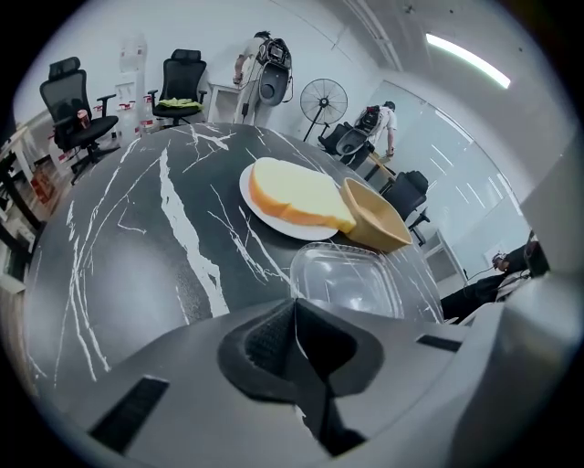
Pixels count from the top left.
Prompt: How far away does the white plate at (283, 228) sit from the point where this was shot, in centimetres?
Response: About 14 cm from the camera.

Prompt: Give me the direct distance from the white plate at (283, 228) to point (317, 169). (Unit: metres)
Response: Around 0.23 m.

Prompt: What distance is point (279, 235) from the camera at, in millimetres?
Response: I'd estimate 146 mm.

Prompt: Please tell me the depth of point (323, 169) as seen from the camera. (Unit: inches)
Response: About 13 in from the camera.

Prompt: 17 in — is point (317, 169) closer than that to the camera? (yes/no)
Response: yes

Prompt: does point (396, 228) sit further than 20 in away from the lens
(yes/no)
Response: no

